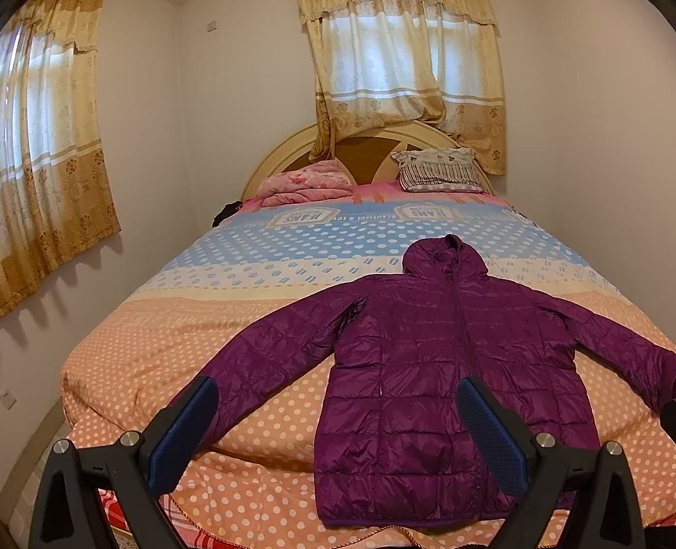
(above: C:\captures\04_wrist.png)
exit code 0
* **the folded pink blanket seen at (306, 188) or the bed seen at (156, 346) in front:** The bed
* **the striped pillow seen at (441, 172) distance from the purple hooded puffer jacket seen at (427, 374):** 1625 millimeters
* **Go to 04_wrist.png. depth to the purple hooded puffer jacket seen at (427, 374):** 386 millimeters
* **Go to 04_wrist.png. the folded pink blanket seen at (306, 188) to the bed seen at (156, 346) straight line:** 1304 millimeters
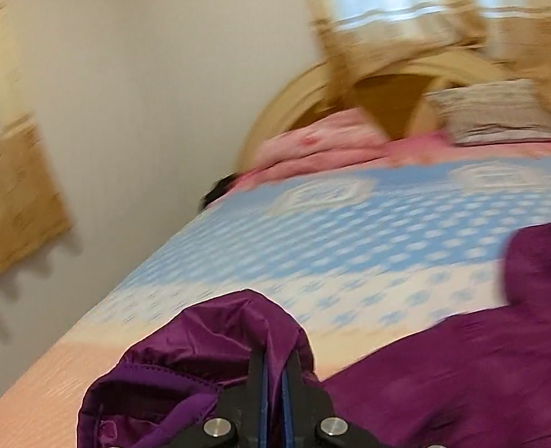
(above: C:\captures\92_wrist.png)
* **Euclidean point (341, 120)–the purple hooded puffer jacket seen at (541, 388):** 1542 millimeters
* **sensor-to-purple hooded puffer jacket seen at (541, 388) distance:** 218 millimeters
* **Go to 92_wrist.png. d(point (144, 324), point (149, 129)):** 1785 millimeters
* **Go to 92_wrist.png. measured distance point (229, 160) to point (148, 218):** 614 millimeters
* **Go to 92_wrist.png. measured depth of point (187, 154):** 2170 millimeters
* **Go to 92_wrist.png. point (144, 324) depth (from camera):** 574 millimeters
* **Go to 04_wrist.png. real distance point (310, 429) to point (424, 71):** 2126 millimeters
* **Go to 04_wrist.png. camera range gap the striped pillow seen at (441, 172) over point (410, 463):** 1407 millimeters
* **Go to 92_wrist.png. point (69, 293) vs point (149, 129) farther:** Point (149, 129)
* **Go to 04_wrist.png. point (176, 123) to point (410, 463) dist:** 2582 millimeters
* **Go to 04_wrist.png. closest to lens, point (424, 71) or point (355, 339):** Point (355, 339)
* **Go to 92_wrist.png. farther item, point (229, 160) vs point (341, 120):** Point (229, 160)
